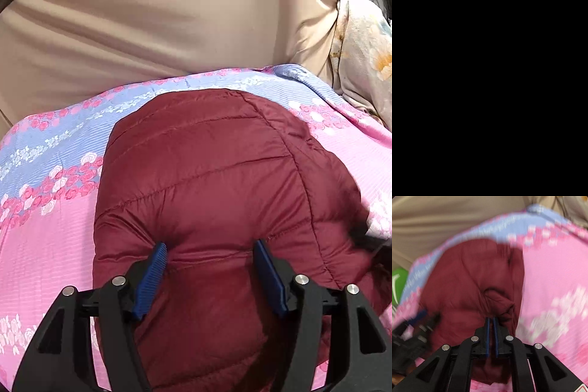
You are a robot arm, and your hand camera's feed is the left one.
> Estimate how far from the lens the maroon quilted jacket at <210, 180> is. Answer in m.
0.132 meters.
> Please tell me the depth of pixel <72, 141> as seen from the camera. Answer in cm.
36.0 centimeters.
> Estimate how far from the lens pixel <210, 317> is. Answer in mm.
86 millimeters.
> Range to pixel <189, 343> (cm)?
7.8 centimeters.
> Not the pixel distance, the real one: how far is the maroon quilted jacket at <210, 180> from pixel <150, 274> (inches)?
3.0 inches.
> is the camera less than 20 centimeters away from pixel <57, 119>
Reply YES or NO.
NO.
